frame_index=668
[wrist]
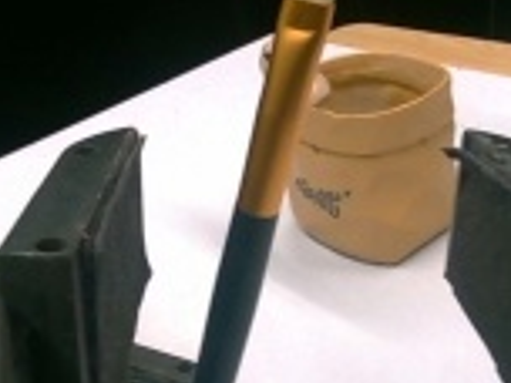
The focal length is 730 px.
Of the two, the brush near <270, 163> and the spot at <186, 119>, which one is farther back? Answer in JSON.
{"answer": "spot at <186, 119>"}
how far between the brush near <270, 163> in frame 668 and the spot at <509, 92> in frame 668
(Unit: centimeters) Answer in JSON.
{"answer_cm": 39.4}
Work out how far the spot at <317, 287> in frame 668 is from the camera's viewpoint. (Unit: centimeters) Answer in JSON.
{"answer_cm": 33.2}
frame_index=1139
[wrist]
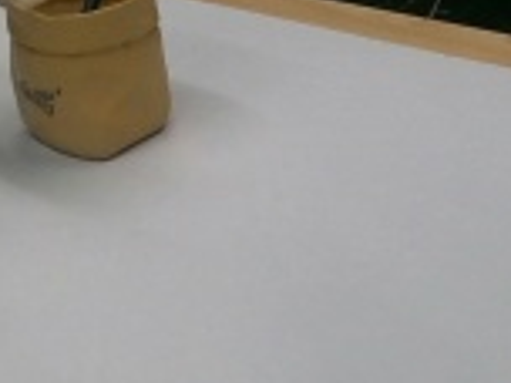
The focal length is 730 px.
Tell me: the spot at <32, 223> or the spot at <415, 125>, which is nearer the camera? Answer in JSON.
{"answer": "spot at <32, 223>"}
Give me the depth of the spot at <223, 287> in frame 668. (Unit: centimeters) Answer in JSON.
{"answer_cm": 12.8}
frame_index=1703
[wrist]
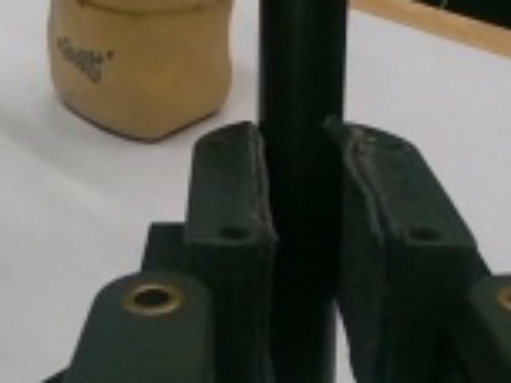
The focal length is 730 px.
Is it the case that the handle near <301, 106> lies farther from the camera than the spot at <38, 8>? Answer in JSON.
{"answer": false}
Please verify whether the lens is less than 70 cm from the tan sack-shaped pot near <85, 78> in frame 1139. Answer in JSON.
{"answer": true}
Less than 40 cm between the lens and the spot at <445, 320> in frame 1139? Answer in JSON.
{"answer": true}
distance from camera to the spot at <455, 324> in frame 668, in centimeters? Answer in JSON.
{"answer_cm": 29.4}
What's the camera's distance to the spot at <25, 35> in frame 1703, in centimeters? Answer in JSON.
{"answer_cm": 40.0}
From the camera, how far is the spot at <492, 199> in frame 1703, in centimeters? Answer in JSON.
{"answer_cm": 29.0}
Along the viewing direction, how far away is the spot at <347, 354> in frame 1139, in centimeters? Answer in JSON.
{"answer_cm": 24.8}
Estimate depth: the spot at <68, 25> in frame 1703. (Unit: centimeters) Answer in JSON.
{"answer_cm": 29.8}
